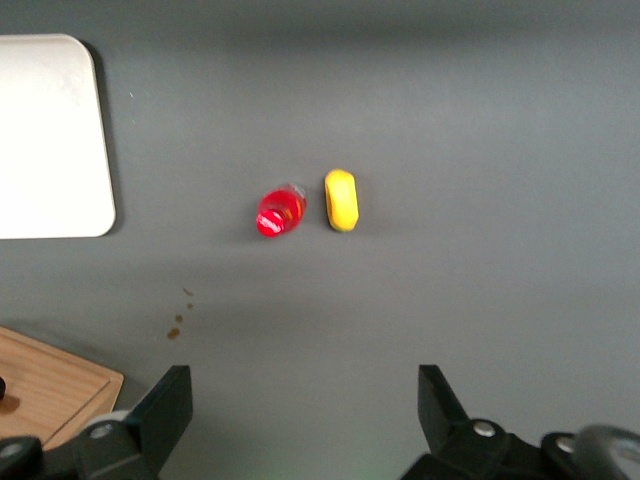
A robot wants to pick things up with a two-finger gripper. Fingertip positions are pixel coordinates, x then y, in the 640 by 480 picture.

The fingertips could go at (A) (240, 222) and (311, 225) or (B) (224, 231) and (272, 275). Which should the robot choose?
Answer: A

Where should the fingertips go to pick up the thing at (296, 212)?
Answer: [[255, 196], [298, 232]]

